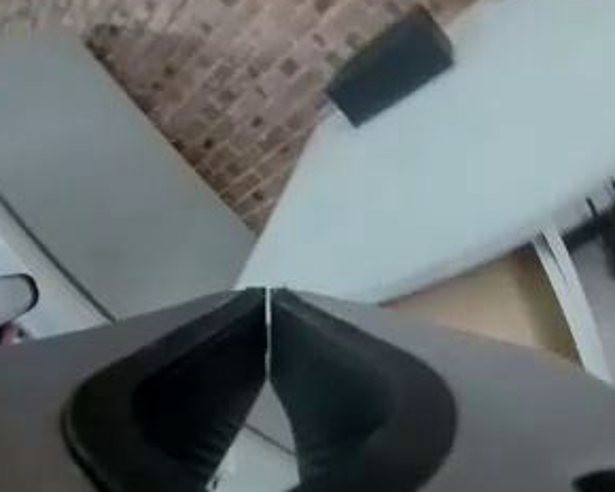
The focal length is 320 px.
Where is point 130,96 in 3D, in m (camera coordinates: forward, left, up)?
(0.862, 0.580, 0.457)

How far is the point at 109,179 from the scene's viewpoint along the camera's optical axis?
677 mm

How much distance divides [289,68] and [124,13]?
54.8cm

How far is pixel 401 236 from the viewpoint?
27.3cm

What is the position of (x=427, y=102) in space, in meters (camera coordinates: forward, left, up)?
(0.402, -0.171, 0.186)

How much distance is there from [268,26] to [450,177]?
640mm

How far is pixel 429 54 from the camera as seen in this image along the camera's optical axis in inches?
15.62

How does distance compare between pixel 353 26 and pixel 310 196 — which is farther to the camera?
pixel 353 26

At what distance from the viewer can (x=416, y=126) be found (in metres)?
0.379

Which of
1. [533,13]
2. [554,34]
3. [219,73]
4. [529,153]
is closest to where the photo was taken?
[529,153]

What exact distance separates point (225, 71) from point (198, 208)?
401 millimetres

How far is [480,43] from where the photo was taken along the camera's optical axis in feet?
1.264

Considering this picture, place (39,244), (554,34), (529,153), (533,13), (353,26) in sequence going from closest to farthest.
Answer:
(529,153), (554,34), (533,13), (39,244), (353,26)

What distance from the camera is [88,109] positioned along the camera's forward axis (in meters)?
0.669

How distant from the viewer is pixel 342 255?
1.037 ft

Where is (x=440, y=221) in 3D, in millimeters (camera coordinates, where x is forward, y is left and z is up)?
(249, -103, 15)

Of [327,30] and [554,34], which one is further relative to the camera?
[327,30]

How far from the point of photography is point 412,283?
0.807 ft

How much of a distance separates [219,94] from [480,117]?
28.74 inches

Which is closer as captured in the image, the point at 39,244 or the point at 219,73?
the point at 39,244

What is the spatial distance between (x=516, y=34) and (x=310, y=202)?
0.363 metres

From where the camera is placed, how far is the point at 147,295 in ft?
2.231

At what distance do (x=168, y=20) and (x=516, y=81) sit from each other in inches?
33.44
